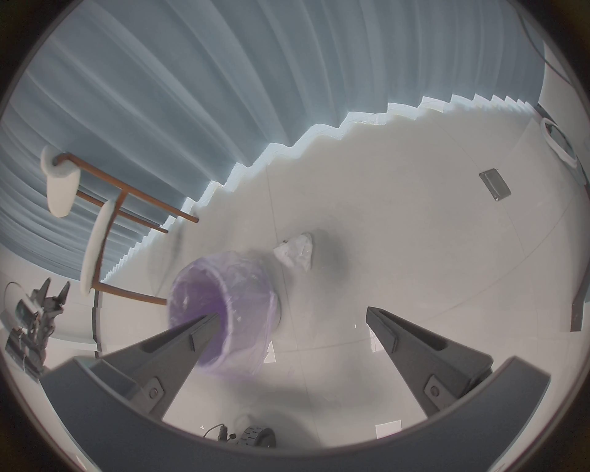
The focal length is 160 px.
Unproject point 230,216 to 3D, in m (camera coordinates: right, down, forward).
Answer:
(-0.279, -0.086, 0.662)

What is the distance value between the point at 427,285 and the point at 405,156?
418 millimetres

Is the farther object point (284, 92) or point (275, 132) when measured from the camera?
point (275, 132)

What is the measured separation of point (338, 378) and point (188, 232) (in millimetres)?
907

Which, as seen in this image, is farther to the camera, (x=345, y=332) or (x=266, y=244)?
(x=266, y=244)

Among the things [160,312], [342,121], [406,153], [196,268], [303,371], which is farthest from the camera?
[160,312]

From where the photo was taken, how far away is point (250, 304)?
0.933 ft

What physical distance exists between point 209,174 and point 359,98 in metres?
0.715

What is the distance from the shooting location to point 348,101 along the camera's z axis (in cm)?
51.3

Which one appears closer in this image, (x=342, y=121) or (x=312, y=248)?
(x=312, y=248)

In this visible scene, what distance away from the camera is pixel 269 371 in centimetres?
39.5

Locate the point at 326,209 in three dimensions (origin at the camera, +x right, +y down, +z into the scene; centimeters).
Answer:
(10.3, -8.6, 50.0)

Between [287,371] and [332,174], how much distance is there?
2.139ft

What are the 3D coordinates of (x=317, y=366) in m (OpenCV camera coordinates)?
(0.064, 0.355, 0.356)

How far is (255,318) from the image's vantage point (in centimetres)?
28.9

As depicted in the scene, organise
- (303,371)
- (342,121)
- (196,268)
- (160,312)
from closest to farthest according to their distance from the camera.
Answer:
(196,268), (303,371), (342,121), (160,312)

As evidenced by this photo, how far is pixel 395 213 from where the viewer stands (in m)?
0.408

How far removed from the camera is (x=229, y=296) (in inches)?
10.18

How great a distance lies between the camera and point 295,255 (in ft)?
1.448

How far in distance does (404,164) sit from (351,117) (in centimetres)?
34.5

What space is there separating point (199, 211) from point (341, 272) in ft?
2.528

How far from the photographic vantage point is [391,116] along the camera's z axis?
19.79 inches

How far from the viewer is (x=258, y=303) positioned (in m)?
0.303
